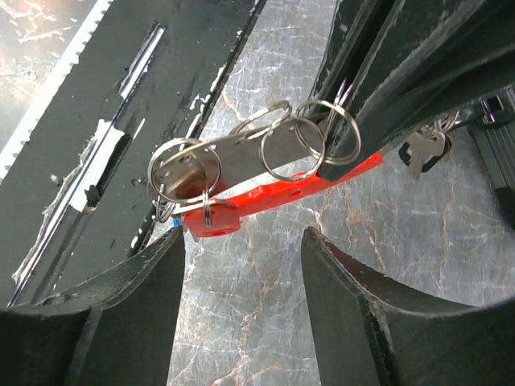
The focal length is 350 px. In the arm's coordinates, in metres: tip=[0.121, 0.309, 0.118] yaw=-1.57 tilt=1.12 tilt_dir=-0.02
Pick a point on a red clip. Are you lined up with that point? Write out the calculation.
Red clip: at (294, 189)
Where the gripper would land if lowered vertically: (236, 251)
Error right in the image ≈ 0.027 m
Error up in the image ≈ 0.026 m
Image right, in the arm's axes = (cos(yaw), sin(yaw)) = (cos(-1.57), sin(-1.57)) = (0.001, -1.000)
Image up, in the arm's axes = (-sin(yaw), cos(yaw)) = (1.000, 0.001)
Move = error right × image right + error up × image up = 0.027 × (0.001, -1.000) + 0.026 × (1.000, 0.001) = (0.026, -0.027) m
Target = tip + move = (0.121, 0.309) + (0.026, -0.027) = (0.147, 0.282) m
Distance to move = √(0.026² + (-0.027)²) = 0.037 m
Lined up (within 0.02 m)? 0.037 ≥ 0.02, so no
